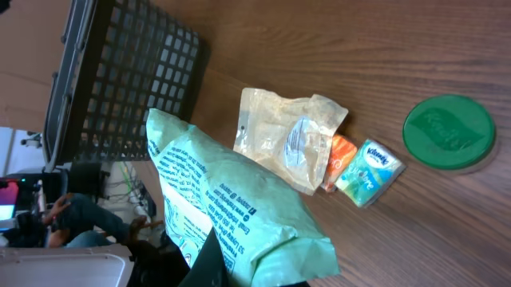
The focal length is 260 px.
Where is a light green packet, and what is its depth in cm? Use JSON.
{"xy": [275, 244], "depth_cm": 6.7}
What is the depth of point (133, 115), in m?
0.586
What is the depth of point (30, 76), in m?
0.709
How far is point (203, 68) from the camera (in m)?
0.678
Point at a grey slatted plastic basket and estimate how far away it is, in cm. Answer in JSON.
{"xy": [133, 63], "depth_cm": 54.5}
